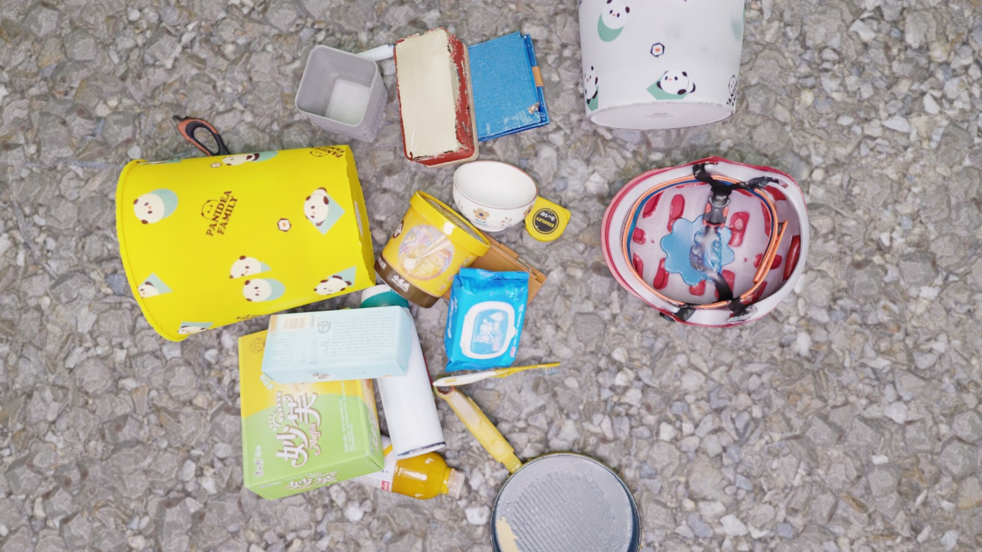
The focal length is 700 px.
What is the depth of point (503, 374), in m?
0.904
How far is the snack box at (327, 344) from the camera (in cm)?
85.8
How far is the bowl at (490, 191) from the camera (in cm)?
93.8
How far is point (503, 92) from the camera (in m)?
0.949
